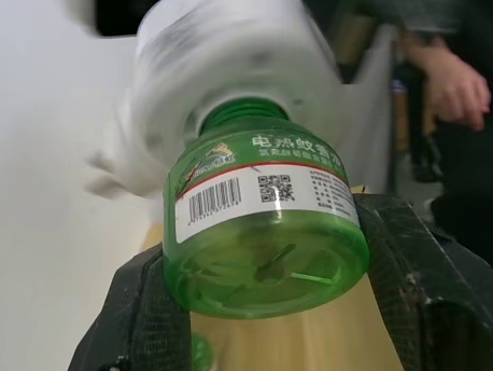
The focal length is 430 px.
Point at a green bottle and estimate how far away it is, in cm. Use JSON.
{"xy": [265, 241], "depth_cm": 7.4}
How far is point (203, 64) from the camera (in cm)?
9.6
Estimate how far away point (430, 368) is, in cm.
6.5
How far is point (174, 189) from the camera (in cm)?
8.5
